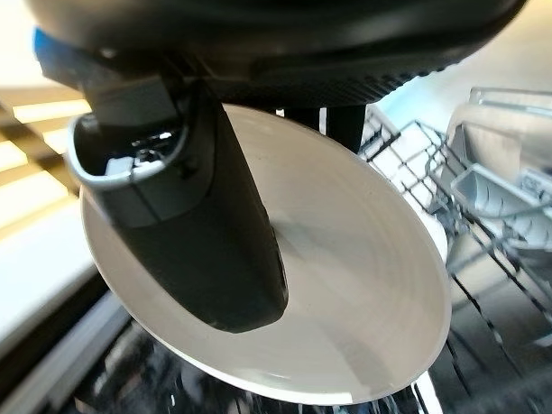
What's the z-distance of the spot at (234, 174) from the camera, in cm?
Roughly 6.5 cm from the viewpoint.
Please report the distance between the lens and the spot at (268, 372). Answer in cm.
17.2 cm or so.
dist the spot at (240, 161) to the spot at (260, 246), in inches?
It comes to 1.0 in.
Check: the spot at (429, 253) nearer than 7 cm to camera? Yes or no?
no
